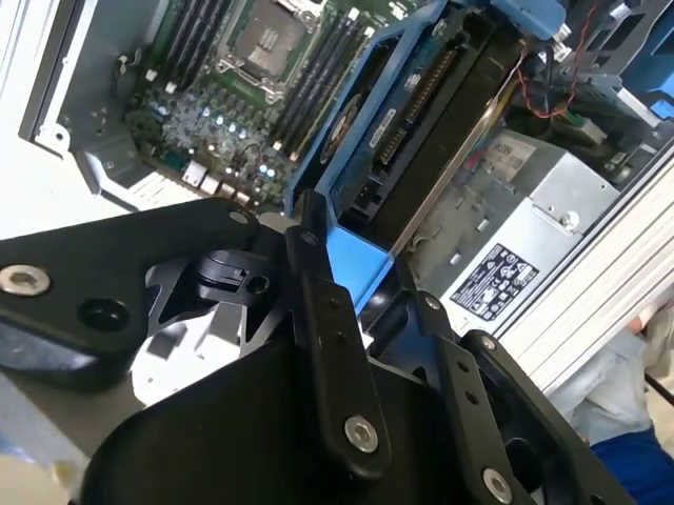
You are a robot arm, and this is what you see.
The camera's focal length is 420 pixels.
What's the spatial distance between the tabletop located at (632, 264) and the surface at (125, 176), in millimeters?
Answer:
610
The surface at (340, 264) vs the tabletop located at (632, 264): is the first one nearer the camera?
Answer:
Yes.
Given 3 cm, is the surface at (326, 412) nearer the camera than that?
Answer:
No.
